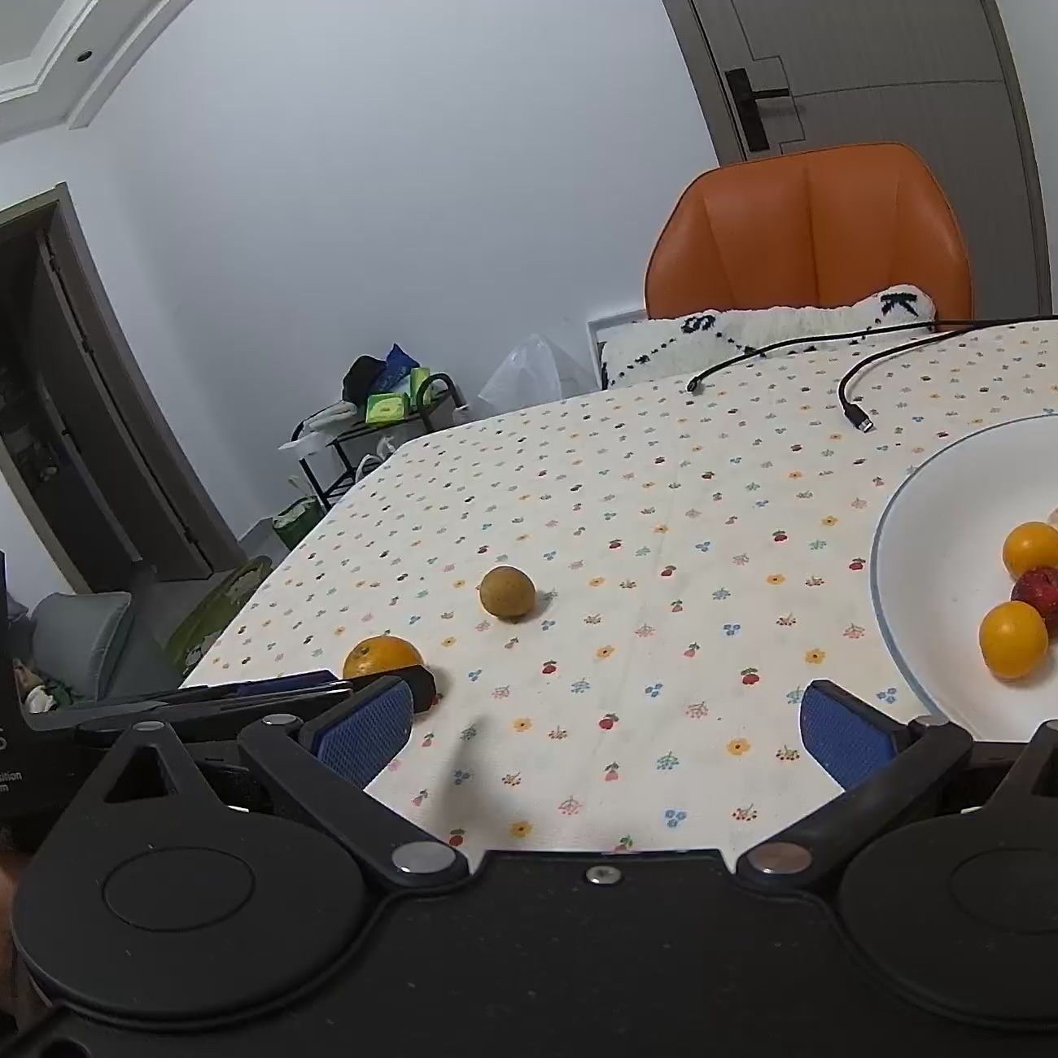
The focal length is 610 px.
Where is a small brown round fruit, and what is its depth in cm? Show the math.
Position in the image: (506, 592)
Endpoints: (479, 593), (535, 593)
Apparent size = 535 - 479 = 56 px
Actual size ≈ 2.8 cm
Depth = focal length · actual size / apparent size = 610 · 2.8 / 56 = 30.5 cm
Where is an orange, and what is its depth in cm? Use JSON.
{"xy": [1013, 633], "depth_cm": 16.0}
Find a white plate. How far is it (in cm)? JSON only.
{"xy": [941, 574], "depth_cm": 20.5}
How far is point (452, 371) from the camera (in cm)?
192.9
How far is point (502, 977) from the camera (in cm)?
4.1
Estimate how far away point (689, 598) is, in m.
0.271
